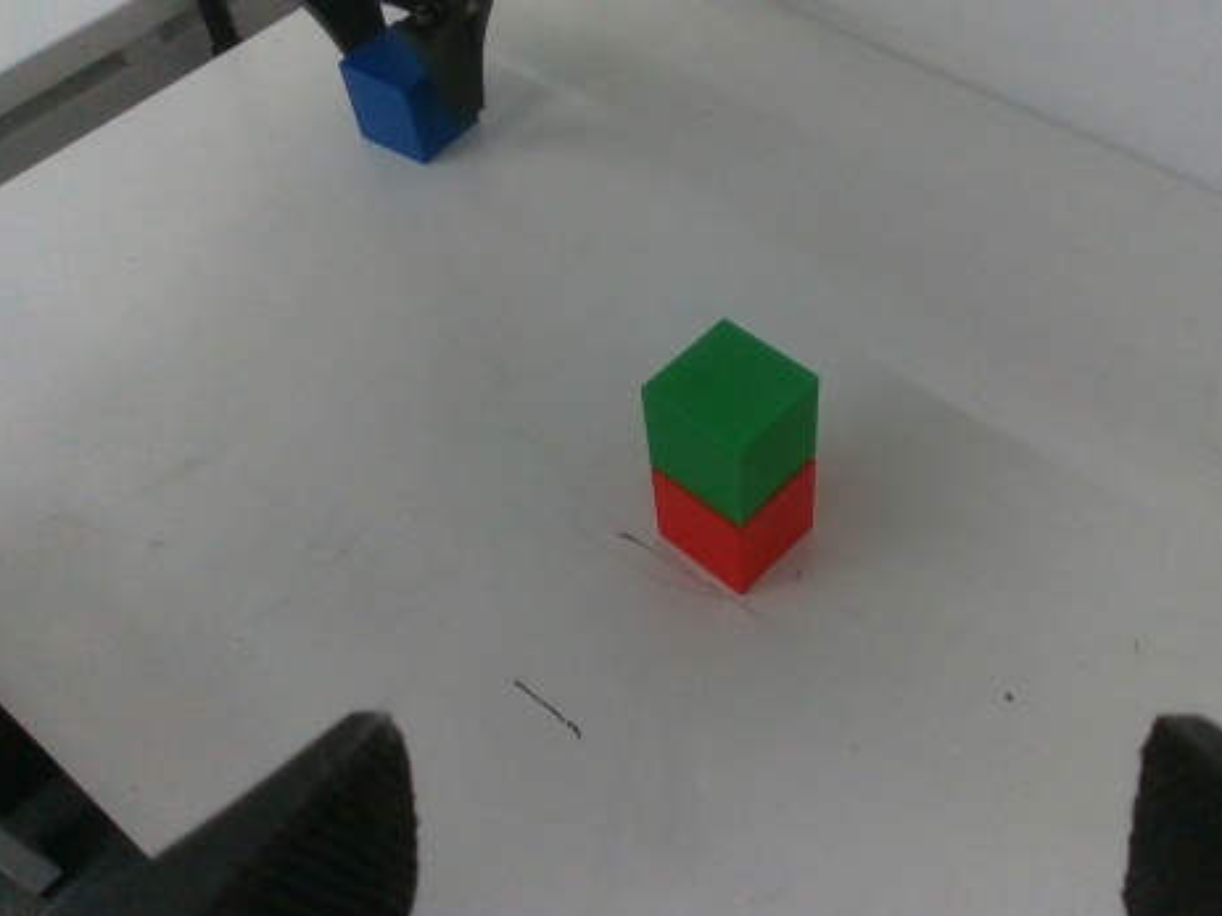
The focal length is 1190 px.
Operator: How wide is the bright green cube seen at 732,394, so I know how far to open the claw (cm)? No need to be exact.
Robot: Around 7 cm across.
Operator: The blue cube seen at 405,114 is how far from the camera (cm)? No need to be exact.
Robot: It's about 69 cm away.
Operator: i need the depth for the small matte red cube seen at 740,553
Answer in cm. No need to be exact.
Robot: 50 cm, roughly.
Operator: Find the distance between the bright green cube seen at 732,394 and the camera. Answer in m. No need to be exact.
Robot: Somewhere near 0.45 m.
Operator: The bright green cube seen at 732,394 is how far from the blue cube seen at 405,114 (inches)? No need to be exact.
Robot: ~14 in
